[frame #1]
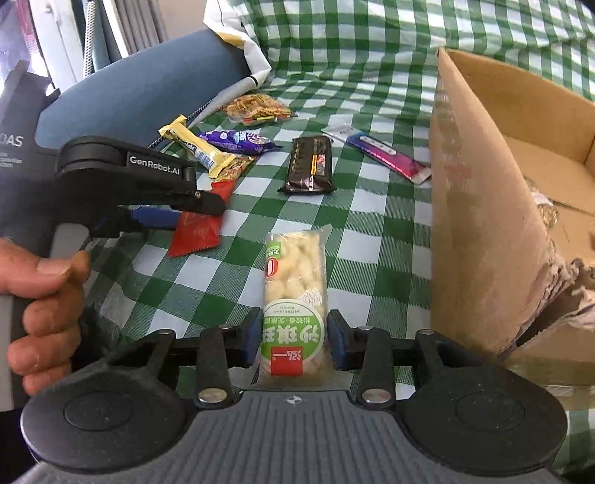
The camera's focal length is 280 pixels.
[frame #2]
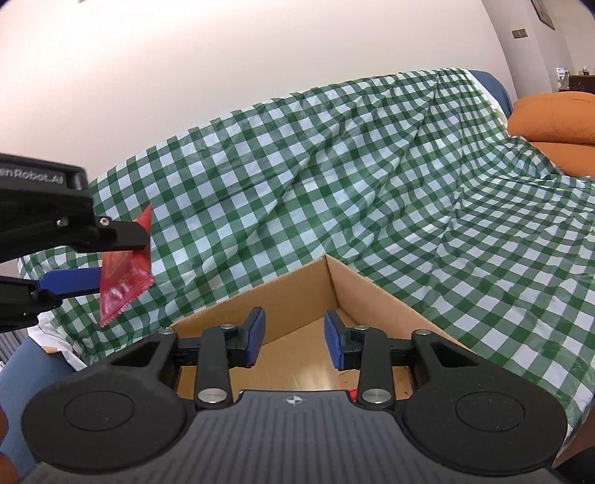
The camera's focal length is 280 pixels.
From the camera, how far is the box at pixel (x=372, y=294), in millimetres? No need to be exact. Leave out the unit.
321
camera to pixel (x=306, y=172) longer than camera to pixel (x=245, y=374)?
Yep
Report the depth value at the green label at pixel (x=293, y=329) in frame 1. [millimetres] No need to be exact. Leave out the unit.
121
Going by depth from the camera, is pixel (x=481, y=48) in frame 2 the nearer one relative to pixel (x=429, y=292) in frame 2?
Nope
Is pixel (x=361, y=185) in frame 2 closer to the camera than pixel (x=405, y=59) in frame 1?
Nope
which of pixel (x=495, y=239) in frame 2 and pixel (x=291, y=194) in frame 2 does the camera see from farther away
pixel (x=291, y=194) in frame 2
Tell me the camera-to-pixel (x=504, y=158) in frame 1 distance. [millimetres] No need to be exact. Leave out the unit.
87
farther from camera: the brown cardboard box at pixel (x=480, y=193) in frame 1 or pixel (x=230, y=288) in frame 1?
pixel (x=230, y=288) in frame 1
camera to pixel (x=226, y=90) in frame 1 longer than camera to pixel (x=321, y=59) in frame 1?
Nope
